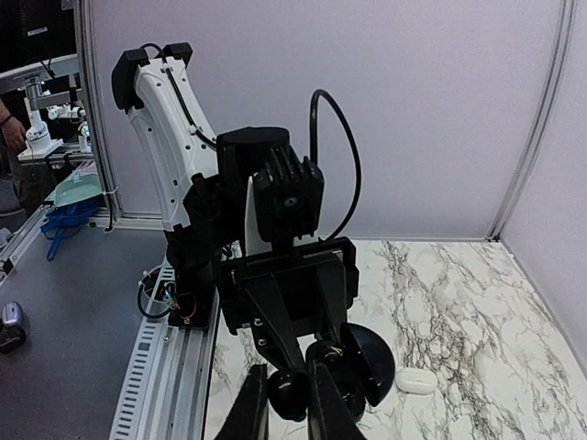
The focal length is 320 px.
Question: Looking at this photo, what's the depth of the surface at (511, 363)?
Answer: ~42.5cm

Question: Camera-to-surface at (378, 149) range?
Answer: ~65.0cm

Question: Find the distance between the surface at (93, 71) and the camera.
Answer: ~50.5cm

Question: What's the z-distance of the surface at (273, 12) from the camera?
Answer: ~48.6cm

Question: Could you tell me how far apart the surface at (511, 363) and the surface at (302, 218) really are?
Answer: ~53.6cm

